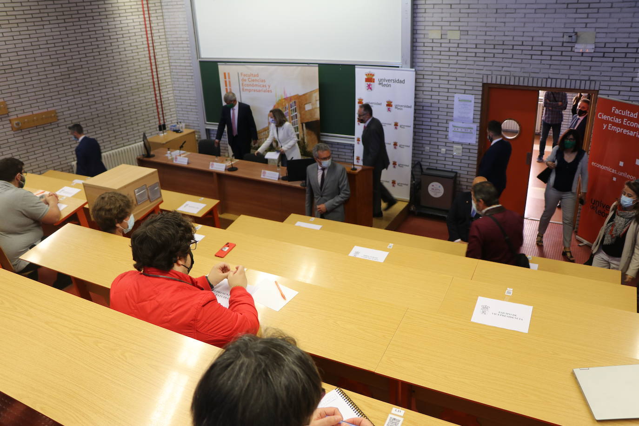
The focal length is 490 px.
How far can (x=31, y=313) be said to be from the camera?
2.49m

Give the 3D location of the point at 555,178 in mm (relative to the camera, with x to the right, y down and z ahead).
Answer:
(3005, -436, 6219)

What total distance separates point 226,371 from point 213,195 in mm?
6930

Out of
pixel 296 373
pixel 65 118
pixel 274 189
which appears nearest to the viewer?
pixel 296 373

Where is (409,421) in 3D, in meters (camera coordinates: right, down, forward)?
(0.35, 0.82, 1.91)

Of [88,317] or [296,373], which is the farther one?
[88,317]

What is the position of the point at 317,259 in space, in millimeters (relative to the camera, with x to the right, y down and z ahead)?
(-16, 347, 3623)

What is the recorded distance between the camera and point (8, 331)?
7.69 ft

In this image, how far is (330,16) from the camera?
794 cm

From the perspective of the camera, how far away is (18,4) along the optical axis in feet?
24.8

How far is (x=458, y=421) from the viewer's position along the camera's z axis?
2.87m

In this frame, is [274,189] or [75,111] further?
[75,111]

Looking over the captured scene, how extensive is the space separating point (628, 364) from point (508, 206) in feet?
18.9

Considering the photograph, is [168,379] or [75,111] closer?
[168,379]

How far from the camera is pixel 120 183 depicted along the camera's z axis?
4.91 meters

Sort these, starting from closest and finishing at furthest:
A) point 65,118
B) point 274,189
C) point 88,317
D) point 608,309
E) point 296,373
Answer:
point 296,373 → point 88,317 → point 608,309 → point 274,189 → point 65,118

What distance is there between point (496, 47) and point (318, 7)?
9.68 feet

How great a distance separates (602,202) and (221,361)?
6386mm

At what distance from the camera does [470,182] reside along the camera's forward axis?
7746 mm

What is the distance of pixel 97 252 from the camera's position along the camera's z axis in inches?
143

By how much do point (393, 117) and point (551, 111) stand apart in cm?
462

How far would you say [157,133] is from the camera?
402 inches

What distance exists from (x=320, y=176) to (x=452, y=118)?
113 inches
